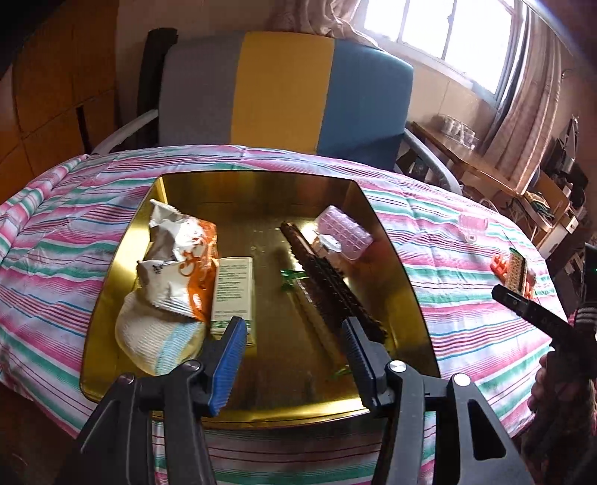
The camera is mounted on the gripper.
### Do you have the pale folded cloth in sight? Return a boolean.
true

